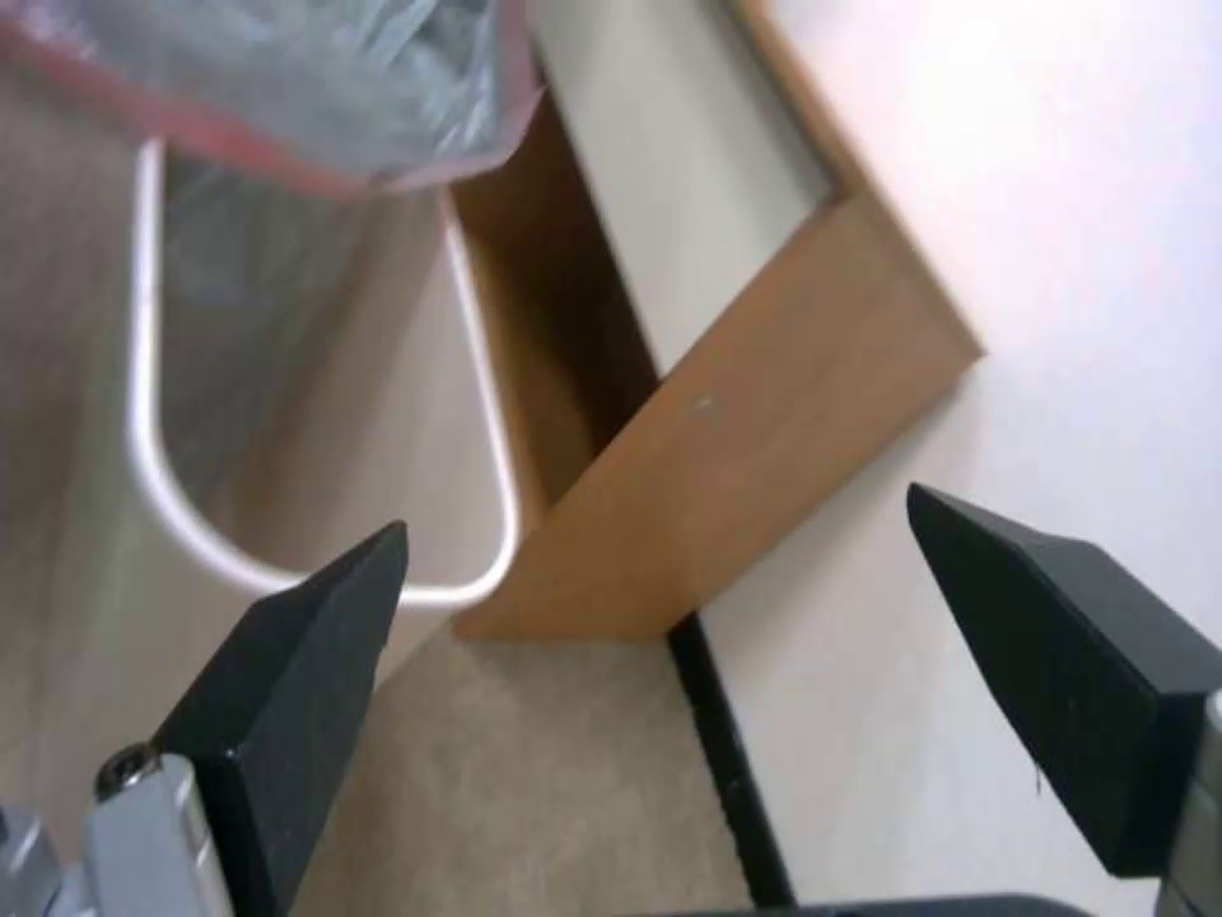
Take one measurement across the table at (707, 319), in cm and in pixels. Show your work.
Physical size ≈ 48.1 cm
Opposite edges: (490, 319), (960, 319)
Apparent size = 960 - 490 = 470 px
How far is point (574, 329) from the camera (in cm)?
83.3
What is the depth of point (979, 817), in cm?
56.0
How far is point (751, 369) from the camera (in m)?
0.444
